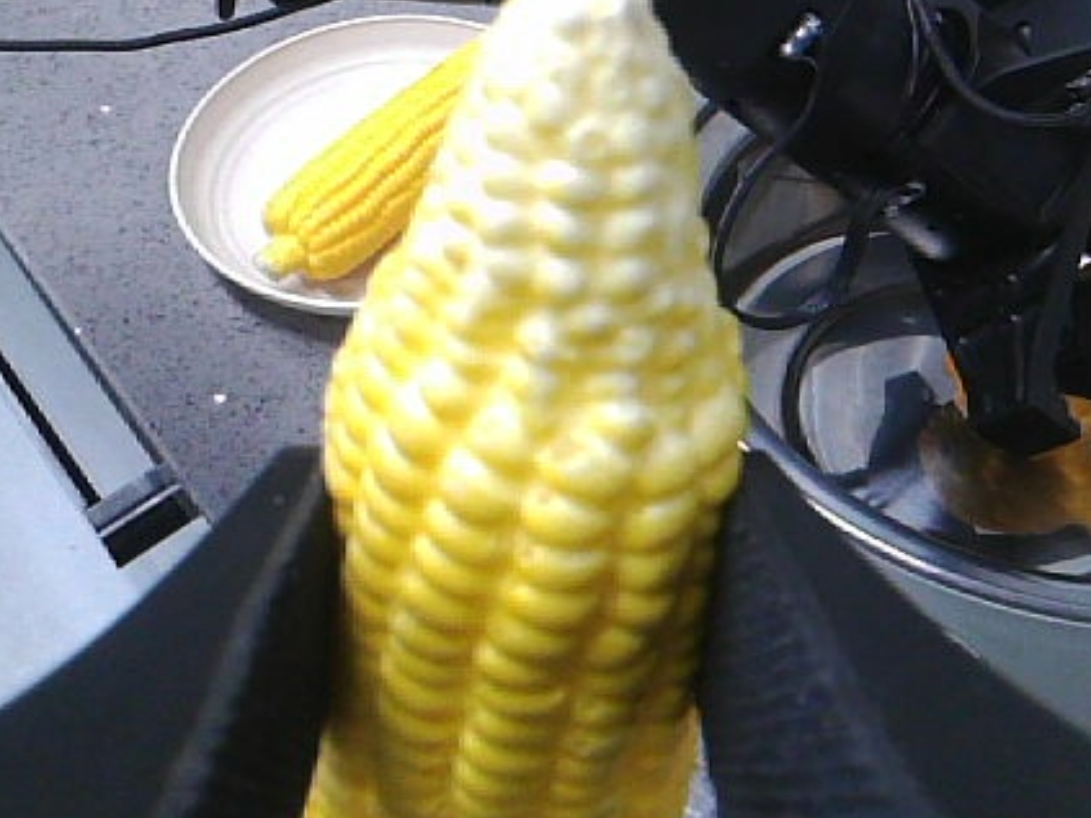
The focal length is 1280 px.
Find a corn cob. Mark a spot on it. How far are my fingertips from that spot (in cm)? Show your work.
Where the fingertips would meet: at (524, 541), depth ≈ 12.0 cm
Corn cob: at (537, 411), depth ≈ 9.6 cm
Ahead = object depth − fingertip depth = 9.6 − 12.0 = -2.4 cm
Right of the fingertips ≈ 0.1 cm
Down from the fingertips ≈ -1.6 cm
Distance = √(ahead² + right² + down²) = √((-2.4)² + 0.1² + (-1.6)²) = 2.9 cm
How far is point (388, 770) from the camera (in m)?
0.11
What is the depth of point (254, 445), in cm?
51.1
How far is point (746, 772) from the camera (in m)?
0.10
